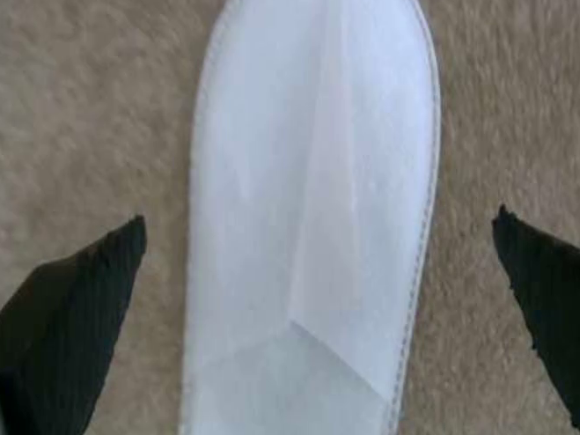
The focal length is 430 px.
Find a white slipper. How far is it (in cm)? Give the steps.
Location: (318, 128)
Edge pixels: (190, 215), (429, 226)
Size in pixels = √((429 − 190)² + (226 − 215)²) = 239 px
Physical size ≈ 10.7 cm
Distance from the camera = focal length × physical size ÷ size in pixels = 430 × 10.7 ÷ 239 = 19.3 cm
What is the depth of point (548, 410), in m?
0.178
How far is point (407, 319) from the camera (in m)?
0.184
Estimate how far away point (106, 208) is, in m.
0.208
